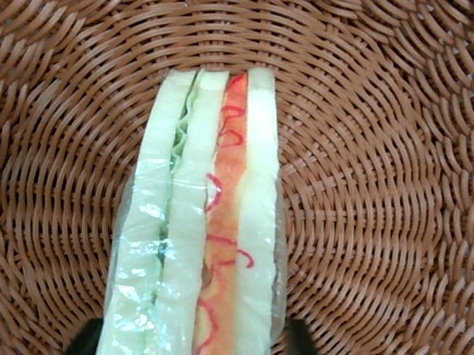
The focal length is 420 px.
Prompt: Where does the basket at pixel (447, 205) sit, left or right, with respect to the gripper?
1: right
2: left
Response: 1

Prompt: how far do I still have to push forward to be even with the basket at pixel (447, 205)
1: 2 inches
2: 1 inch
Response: 1

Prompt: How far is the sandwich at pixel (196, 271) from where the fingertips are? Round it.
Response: 2 inches

